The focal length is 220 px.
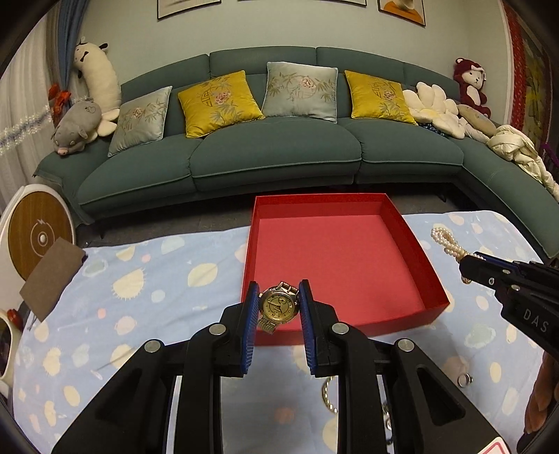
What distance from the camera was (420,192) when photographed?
3.839 ft

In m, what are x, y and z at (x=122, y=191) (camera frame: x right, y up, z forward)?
(-0.702, 0.191, 0.763)

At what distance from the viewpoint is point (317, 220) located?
389mm

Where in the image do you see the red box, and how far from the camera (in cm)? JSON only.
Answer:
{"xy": [433, 279], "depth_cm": 22.3}

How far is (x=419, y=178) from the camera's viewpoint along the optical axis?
907 millimetres

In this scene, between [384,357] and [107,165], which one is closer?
[384,357]

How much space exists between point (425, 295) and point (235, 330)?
27.3cm

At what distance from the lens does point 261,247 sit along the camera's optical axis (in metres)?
0.344

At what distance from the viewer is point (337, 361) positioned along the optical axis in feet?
0.204

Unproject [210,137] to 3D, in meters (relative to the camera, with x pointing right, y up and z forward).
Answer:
(-0.332, 0.460, 0.908)

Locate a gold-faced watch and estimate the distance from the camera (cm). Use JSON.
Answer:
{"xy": [277, 307], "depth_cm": 11.2}

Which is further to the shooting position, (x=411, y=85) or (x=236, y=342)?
(x=411, y=85)

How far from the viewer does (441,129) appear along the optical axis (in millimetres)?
922

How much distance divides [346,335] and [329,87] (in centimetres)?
129.0

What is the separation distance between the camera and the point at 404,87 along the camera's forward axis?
111.4 cm

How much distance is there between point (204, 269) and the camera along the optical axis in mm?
315

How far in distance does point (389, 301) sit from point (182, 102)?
4.382 feet

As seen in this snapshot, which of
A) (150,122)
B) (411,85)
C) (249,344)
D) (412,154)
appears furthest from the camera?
(411,85)

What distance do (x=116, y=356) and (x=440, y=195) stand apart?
64.72 inches
